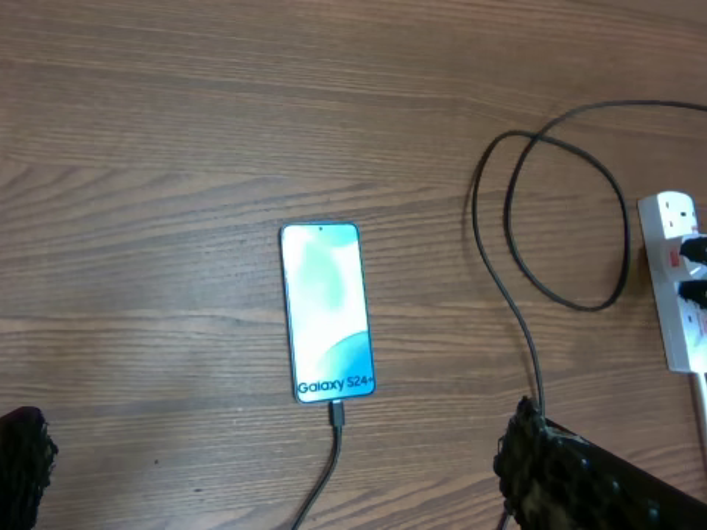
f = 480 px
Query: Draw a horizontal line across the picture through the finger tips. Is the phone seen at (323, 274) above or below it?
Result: Above.
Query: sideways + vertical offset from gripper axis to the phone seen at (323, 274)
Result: 0.035 metres right and 0.125 metres down.
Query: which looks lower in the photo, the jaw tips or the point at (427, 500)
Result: The point at (427, 500).
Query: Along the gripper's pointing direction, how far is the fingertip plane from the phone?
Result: About 0.314 metres.
